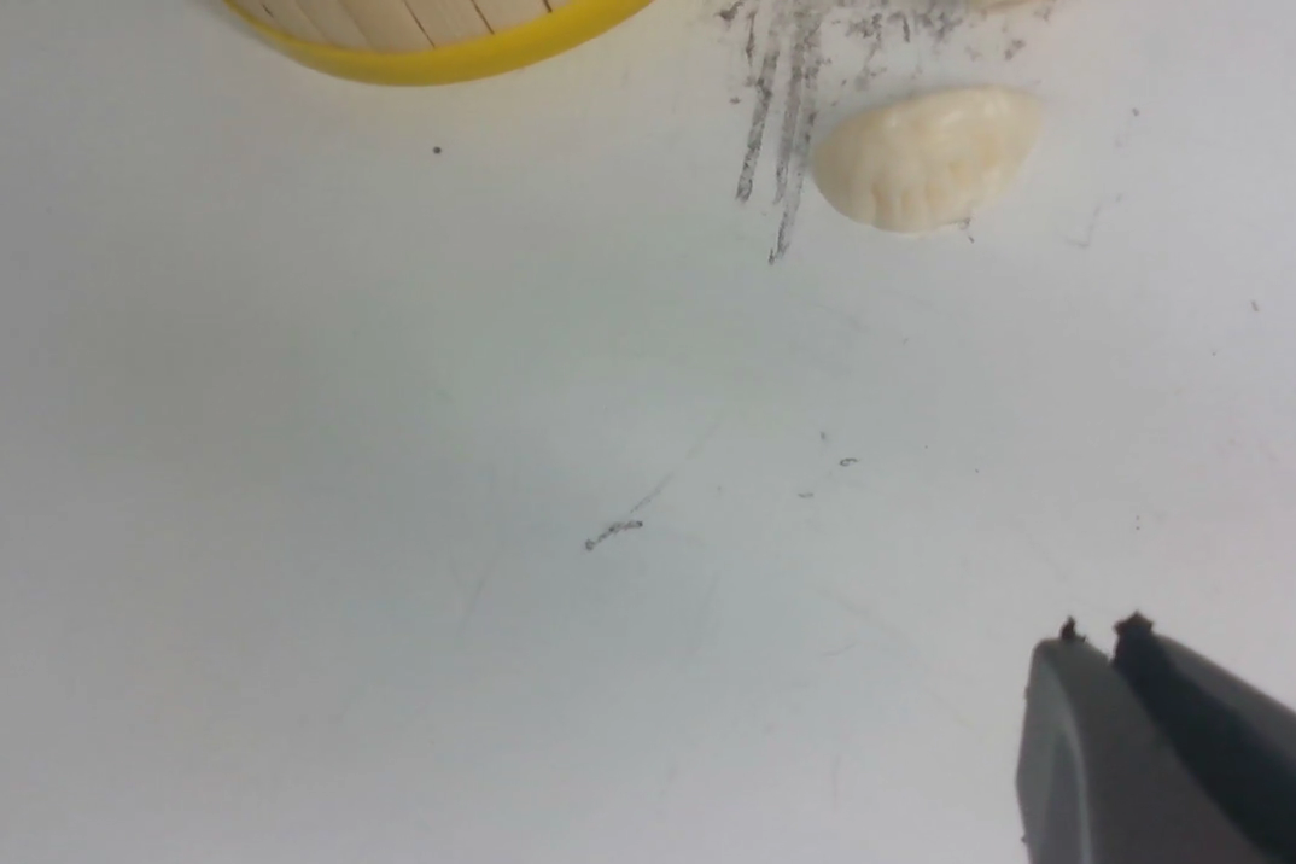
how long is the thing, the dumpling
(Unit: centimeters) Roughly is fine.
5
At what distance from the camera does the dumpling appear? (Unit: centimeters) Roughly is fine.
26
Would the dumpling go between two walls 2 cm apart? Reply YES or NO.
NO
